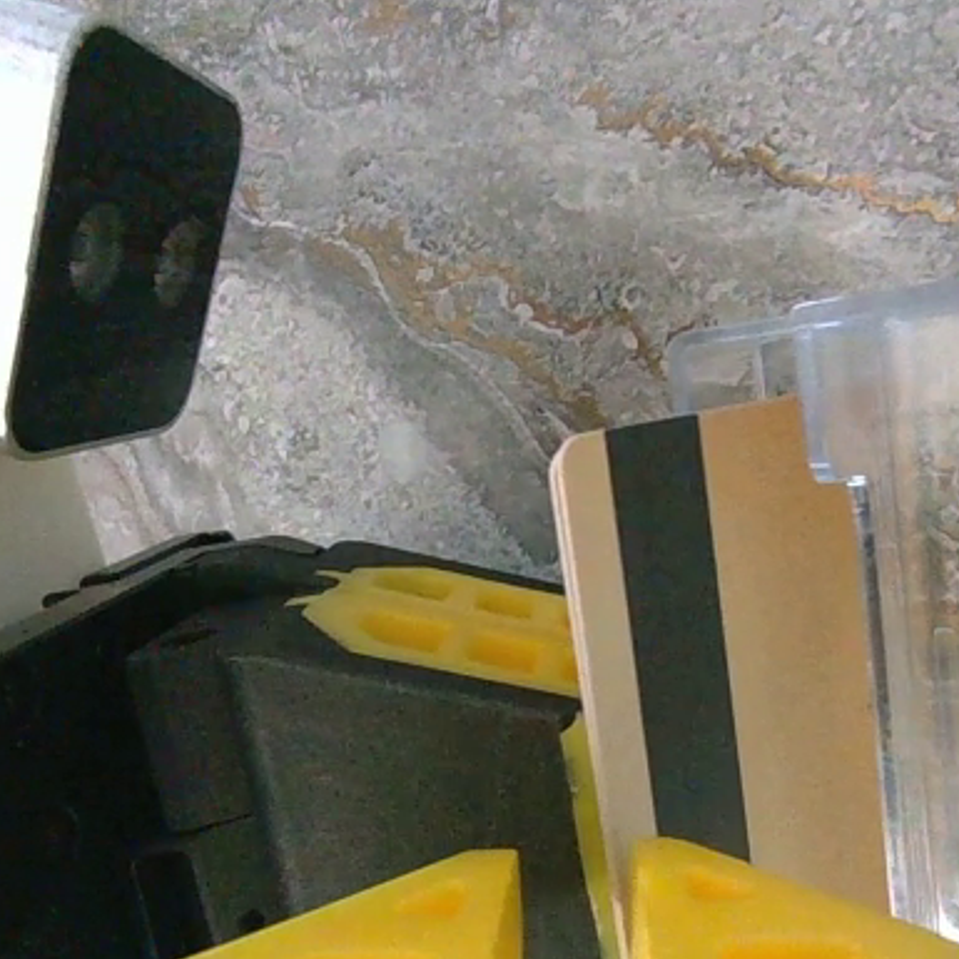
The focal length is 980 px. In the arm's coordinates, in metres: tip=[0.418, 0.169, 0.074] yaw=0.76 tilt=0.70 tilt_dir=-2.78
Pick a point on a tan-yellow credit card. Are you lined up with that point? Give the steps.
Tan-yellow credit card: at (711, 556)
Where the gripper would land if it went straight down: (587, 878)
Gap right in the picture ≈ 0.006 m
Gap up in the picture ≈ 0.031 m
Picture right, in the arm's axes = (cos(yaw), sin(yaw)) = (cos(0.76), sin(0.76)) = (0.725, 0.689)
Picture up, in the arm's axes = (-sin(yaw), cos(yaw)) = (-0.689, 0.725)
Move = gap right × picture right + gap up × picture up = 0.006 × (0.725, 0.689) + 0.031 × (-0.689, 0.725) = (-0.017, 0.027) m
New position = tip + move = (0.418, 0.169) + (-0.017, 0.027) = (0.401, 0.196) m
Distance to move = √((-0.017)² + 0.027²) = 0.032 m
Lined up (within 0.02 m)? 0.032 ≥ 0.02, so no
